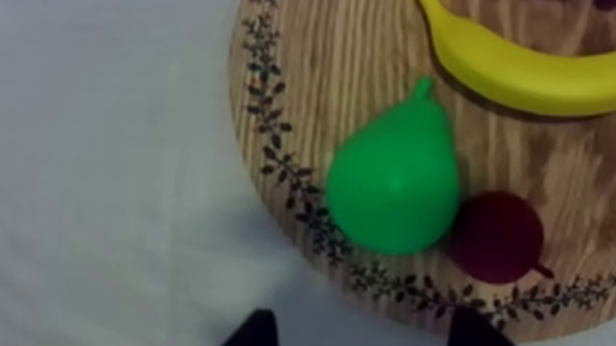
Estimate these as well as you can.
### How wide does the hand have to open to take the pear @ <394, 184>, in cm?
7.5 centimetres.

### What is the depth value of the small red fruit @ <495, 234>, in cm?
26.0 centimetres.

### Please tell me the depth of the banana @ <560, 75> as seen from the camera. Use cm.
24.1 centimetres.

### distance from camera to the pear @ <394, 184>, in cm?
24.9 centimetres.

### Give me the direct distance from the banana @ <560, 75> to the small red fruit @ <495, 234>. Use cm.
9.1 centimetres.

